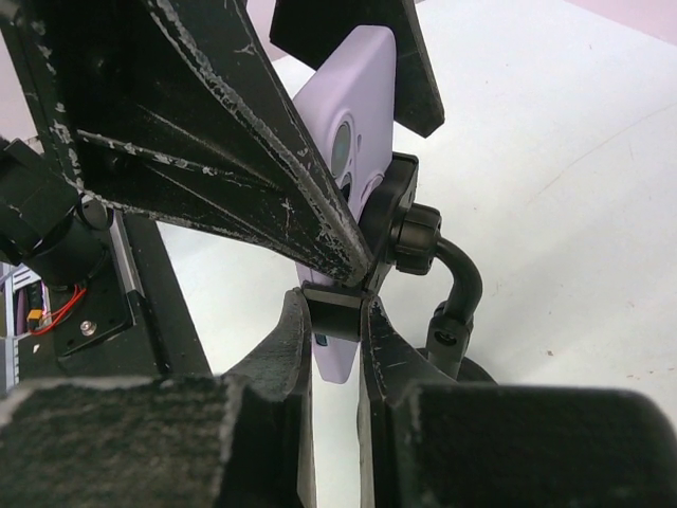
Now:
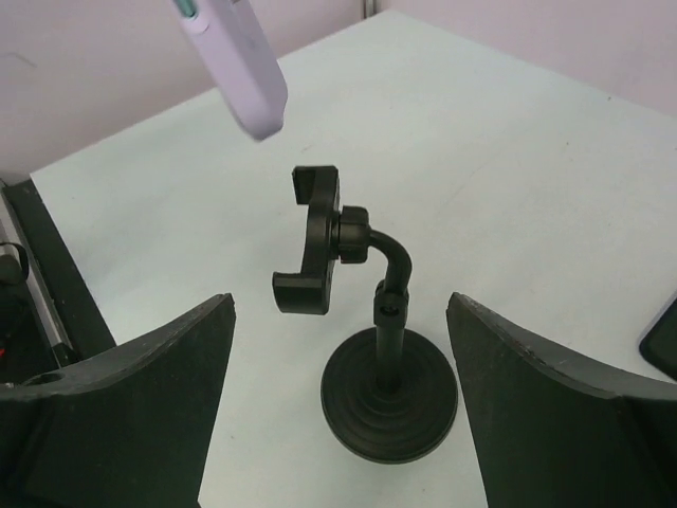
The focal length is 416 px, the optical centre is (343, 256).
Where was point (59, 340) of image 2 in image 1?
[133, 286]
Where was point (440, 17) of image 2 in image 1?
out of view
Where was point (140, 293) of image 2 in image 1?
[210, 251]
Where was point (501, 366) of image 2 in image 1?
on the gripper
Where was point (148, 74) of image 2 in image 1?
hidden
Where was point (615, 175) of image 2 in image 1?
out of view
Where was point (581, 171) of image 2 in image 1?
out of view
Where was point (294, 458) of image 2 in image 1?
[344, 440]
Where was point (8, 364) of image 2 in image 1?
[89, 303]
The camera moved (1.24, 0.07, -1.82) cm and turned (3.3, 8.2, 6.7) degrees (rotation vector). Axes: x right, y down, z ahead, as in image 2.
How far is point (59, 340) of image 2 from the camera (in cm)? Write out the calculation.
Same point in image 1: (133, 286)
Lens distortion: small
With the camera's turn undone = (133, 286) rotated by (-3.3, -8.2, -6.7) degrees = (57, 344)
Parallax in y = 344 − 340 = 4 px, too small to triangulate
Depth by eye ≈ 40.3 cm
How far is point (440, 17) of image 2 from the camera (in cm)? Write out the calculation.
Same point in image 1: out of view, so can't triangulate
Depth by eye ≈ 74.1 cm
